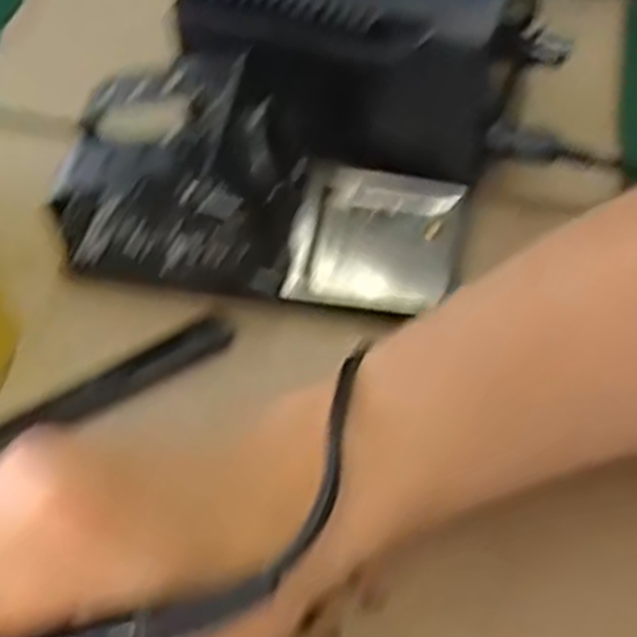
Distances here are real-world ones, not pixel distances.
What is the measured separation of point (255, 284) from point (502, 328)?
12.6 centimetres

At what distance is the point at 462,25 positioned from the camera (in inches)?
14.68

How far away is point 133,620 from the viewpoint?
222 mm

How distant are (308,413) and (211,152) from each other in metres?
0.116

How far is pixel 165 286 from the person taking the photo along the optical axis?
392 millimetres

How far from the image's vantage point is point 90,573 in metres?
0.222

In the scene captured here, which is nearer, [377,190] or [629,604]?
[629,604]

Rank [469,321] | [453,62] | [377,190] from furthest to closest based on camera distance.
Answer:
[377,190] → [453,62] → [469,321]

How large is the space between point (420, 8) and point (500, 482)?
0.628 feet

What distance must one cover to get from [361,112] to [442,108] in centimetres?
3.4

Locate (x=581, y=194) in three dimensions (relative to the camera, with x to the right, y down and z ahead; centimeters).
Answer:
(11.4, -5.4, 41.7)

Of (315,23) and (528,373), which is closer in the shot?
(528,373)

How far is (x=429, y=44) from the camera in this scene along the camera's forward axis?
1.220ft

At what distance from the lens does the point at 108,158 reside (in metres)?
0.356

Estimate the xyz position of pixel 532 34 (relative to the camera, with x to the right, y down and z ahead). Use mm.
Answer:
(93, -123, 419)

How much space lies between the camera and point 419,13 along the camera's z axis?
0.378 m

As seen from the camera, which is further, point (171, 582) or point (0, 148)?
point (0, 148)

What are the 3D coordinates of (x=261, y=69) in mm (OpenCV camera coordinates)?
(-24, -103, 397)

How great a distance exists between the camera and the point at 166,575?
0.740 ft

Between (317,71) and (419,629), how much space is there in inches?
8.68

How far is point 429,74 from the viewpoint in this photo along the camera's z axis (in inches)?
15.00

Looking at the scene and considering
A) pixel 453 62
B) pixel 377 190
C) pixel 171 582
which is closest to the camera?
pixel 171 582

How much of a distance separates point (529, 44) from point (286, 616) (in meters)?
0.275
